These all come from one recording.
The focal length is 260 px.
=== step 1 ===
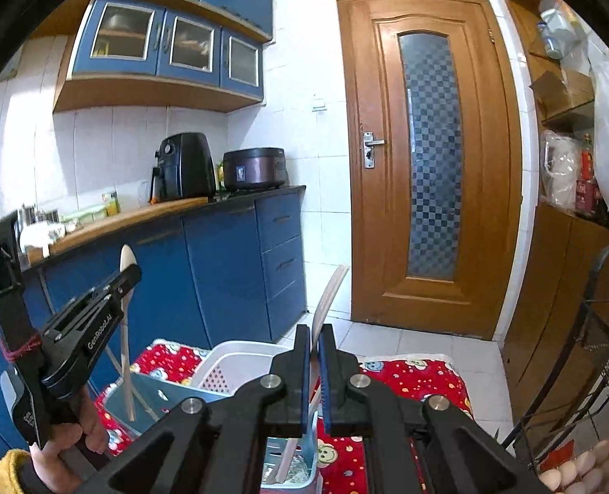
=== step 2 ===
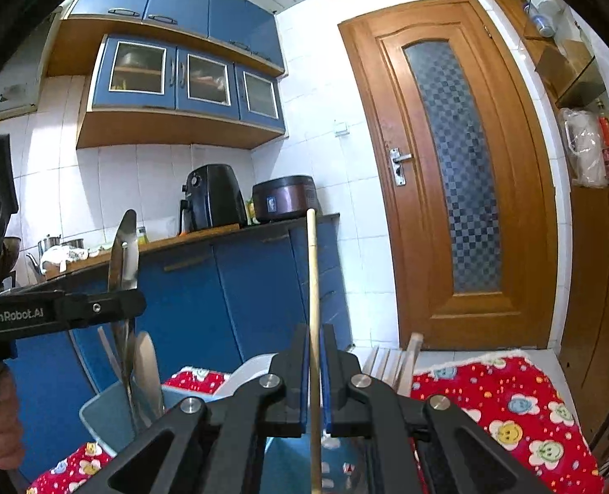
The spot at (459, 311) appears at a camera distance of 105 centimeters.
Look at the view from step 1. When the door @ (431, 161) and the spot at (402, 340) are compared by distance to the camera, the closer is the door @ (431, 161).
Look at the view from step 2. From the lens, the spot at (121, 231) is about 15 centimeters away.
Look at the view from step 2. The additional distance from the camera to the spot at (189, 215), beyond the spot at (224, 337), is 23 centimeters.
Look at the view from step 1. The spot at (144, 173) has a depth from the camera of 102 centimeters.
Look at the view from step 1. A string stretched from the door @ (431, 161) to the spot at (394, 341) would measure 94 centimeters.
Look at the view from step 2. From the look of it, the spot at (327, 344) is 9 centimeters from the camera.
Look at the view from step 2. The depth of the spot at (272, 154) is 151 centimeters.
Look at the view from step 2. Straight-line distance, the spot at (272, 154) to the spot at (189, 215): 76 centimeters.
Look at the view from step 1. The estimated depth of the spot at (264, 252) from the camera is 114 centimeters.
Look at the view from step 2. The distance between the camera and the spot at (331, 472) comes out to 10 centimeters.
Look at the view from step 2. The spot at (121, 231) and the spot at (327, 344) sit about 16 centimeters from each other.
